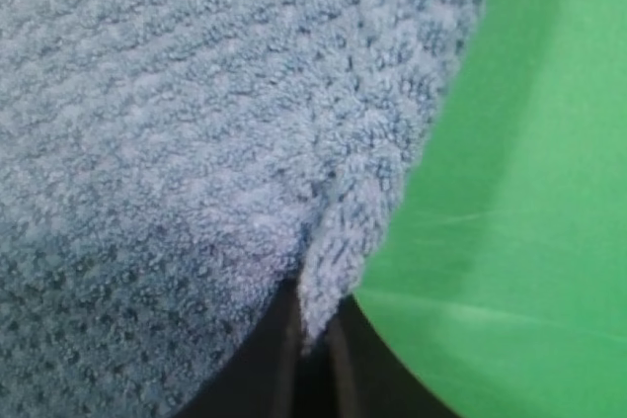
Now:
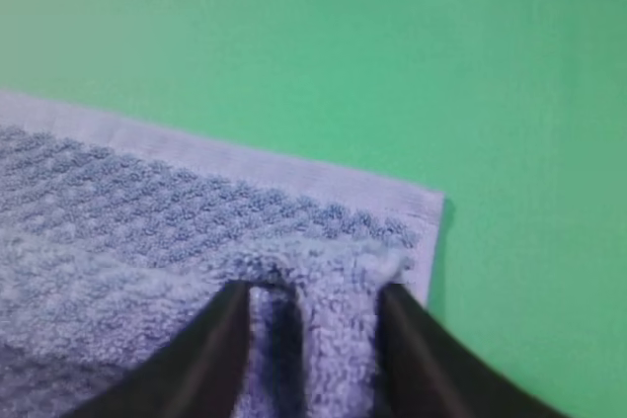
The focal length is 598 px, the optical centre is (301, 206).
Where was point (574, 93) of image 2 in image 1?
out of view
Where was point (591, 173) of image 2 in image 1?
out of view
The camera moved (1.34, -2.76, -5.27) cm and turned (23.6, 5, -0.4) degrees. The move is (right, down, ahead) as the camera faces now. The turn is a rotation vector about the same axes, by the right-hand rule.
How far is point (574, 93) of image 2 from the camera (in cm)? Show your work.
Match in image 1: out of view, so can't triangulate
Estimated depth: about 27.3 cm
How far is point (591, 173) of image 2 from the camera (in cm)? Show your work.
Match in image 1: out of view, so can't triangulate
Estimated depth: about 26.3 cm
